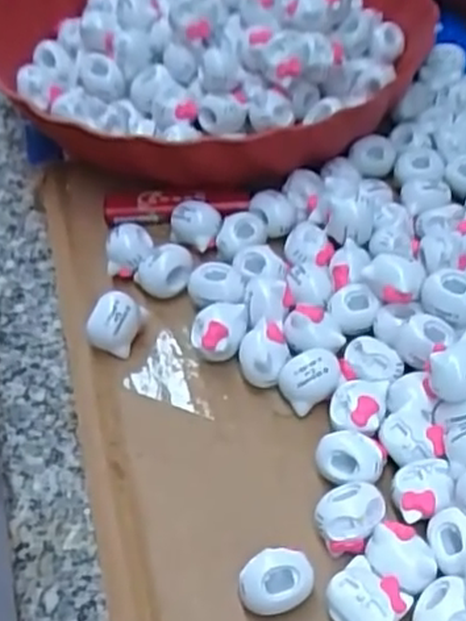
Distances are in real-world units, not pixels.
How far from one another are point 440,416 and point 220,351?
0.314ft

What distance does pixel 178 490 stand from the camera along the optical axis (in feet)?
0.947

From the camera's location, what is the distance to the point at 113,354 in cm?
33.6

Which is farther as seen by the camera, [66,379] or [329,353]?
[66,379]

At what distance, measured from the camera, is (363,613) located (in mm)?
233

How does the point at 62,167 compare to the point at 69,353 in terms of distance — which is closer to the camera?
the point at 69,353

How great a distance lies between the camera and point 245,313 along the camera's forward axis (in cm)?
32.5

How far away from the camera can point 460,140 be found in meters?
0.405

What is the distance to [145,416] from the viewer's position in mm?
314

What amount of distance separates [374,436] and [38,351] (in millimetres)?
161

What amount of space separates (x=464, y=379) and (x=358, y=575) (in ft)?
0.275

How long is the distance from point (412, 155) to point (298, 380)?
0.155m

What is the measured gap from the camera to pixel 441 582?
0.239 metres

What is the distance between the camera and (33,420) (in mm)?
329

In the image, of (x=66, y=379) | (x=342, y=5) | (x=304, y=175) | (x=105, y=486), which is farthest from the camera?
(x=342, y=5)

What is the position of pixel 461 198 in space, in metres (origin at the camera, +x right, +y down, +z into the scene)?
(0.116, -0.057, 0.379)

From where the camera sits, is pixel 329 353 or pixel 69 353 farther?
pixel 69 353

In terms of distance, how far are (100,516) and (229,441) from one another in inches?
2.25

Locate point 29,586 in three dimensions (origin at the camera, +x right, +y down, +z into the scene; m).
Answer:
(-0.074, 0.101, 0.277)

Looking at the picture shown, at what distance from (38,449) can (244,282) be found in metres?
0.111

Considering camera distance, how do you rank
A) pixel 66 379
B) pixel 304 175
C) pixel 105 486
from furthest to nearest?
pixel 304 175 > pixel 66 379 > pixel 105 486

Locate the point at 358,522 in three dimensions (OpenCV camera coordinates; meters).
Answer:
(0.044, 0.075, 0.255)

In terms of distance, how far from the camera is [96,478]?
0.991 ft
